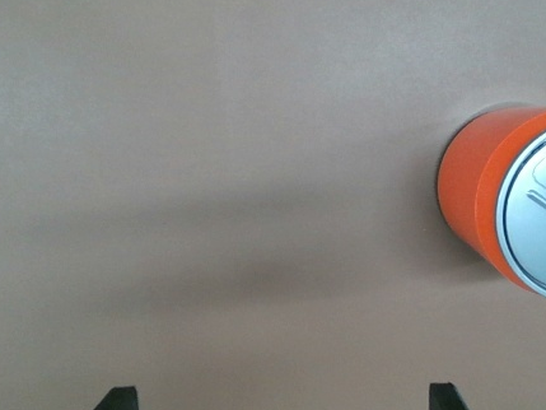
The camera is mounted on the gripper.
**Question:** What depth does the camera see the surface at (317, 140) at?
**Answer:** 61.0 cm

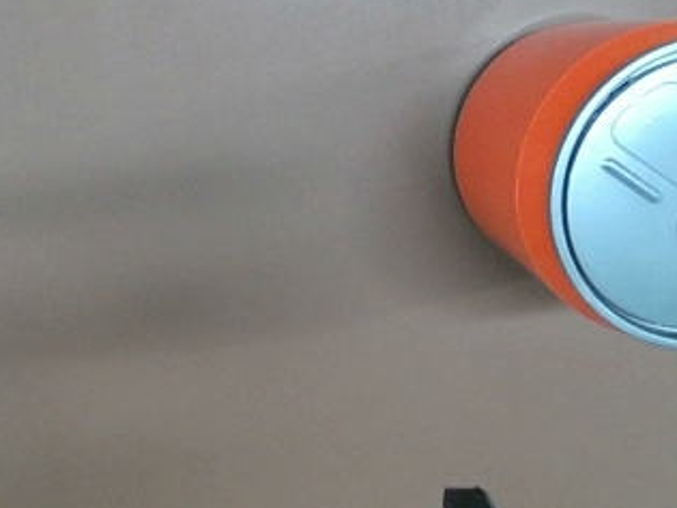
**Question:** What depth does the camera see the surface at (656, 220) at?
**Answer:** 44.4 cm

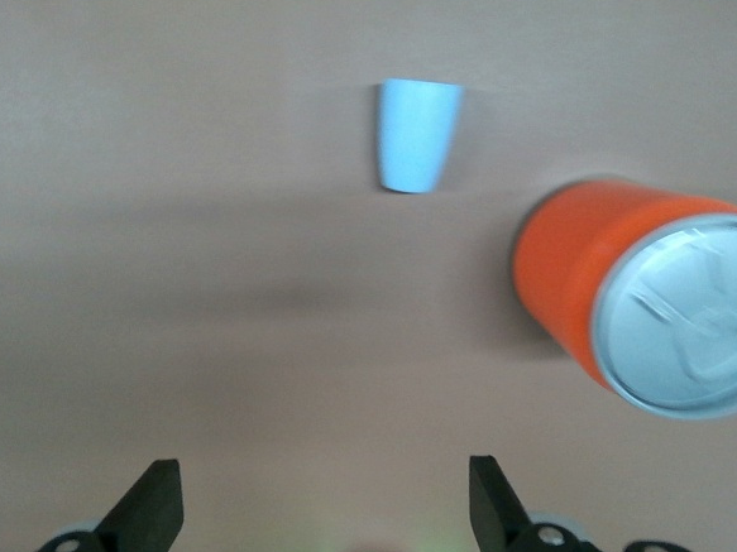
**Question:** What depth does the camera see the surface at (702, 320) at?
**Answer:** 37.1 cm

